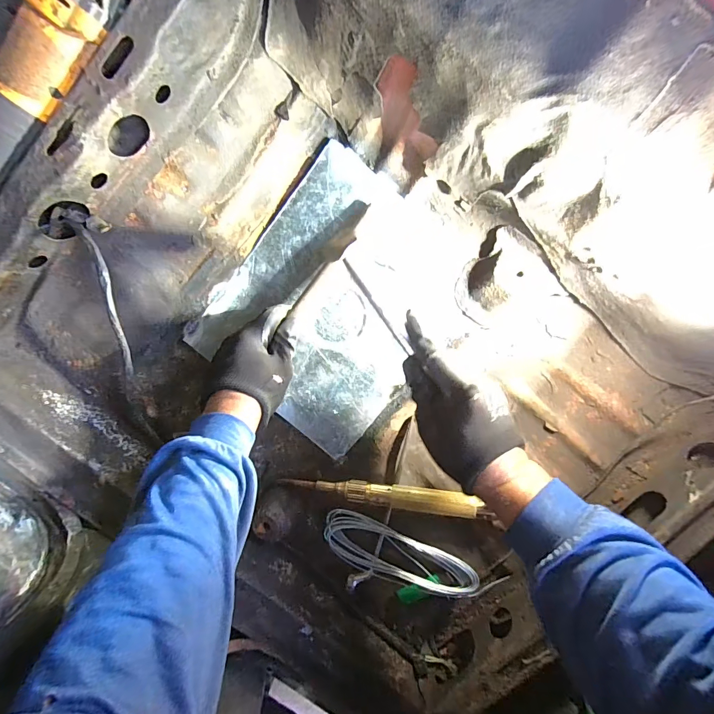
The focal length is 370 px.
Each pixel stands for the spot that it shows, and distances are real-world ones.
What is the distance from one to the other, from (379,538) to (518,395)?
26.1cm

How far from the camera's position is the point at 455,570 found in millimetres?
482

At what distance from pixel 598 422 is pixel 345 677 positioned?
447 mm

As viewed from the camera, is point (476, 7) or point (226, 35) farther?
point (226, 35)

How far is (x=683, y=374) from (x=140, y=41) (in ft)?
2.067

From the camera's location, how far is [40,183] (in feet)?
1.139

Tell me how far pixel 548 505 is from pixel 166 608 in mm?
288

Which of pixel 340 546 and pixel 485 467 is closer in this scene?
pixel 485 467

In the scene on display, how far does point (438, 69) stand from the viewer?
313mm

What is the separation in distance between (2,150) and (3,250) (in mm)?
90

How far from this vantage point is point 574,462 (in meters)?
0.455

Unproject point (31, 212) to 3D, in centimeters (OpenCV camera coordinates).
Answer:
(-30.8, -13.7, 35.5)

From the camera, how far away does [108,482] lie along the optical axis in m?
0.412

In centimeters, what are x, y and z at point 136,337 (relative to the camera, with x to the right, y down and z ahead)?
(-27.9, -2.5, 47.6)

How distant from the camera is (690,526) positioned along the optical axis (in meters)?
0.394

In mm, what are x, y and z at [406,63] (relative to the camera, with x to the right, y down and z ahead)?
(45, -261, 334)

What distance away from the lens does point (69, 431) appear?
1.382ft

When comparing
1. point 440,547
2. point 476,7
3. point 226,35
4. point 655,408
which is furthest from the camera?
point 440,547

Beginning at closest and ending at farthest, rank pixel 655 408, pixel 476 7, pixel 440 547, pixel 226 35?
pixel 476 7 < pixel 226 35 < pixel 655 408 < pixel 440 547

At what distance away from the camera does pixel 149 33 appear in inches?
12.94

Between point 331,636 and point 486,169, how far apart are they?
0.559 metres

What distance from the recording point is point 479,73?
0.298 m
